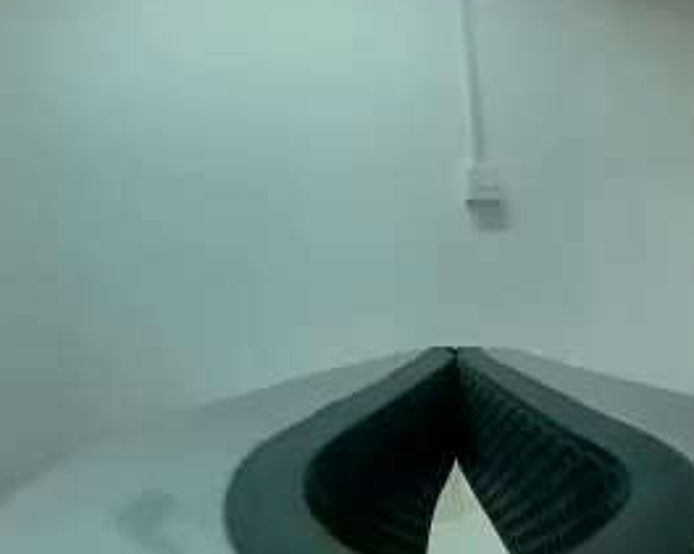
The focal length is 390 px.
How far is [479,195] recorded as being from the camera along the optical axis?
89.6cm

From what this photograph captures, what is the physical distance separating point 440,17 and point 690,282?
1.137 meters

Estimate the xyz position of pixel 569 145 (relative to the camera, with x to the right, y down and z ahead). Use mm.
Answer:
(619, -348, 949)

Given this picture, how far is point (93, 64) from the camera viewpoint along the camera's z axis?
2.963 ft

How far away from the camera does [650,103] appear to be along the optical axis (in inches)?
37.86

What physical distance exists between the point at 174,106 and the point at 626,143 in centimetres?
128.6

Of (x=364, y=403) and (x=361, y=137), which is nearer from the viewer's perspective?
(x=364, y=403)

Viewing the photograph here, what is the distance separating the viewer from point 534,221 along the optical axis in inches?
37.19

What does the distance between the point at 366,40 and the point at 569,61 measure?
2.090ft

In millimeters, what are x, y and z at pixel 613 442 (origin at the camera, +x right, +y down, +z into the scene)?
(46, 34, 64)

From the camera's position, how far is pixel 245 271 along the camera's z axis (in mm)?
920

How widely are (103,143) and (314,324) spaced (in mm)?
669

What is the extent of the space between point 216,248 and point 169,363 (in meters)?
0.279

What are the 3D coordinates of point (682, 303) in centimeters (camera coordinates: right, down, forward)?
(99.1, 14.6, 96.5)

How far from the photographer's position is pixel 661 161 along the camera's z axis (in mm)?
962

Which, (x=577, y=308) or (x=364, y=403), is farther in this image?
(x=577, y=308)

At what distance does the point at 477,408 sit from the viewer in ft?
0.343

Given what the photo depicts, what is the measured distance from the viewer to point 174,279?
3.005 feet

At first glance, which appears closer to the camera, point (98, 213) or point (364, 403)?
point (364, 403)

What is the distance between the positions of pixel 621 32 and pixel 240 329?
148.4 centimetres

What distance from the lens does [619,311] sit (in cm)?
95.5
